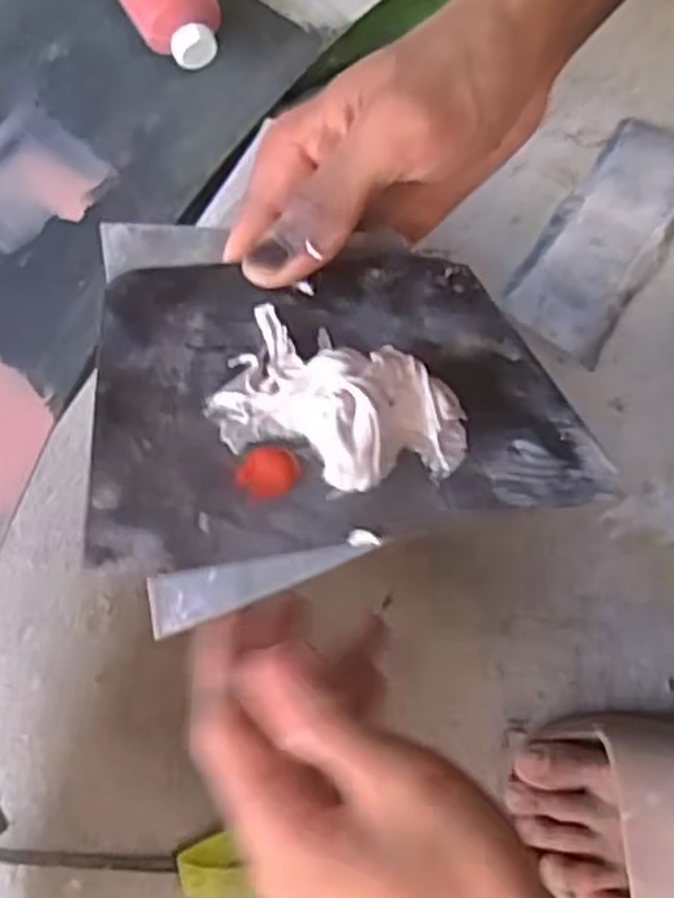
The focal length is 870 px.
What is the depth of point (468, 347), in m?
0.231
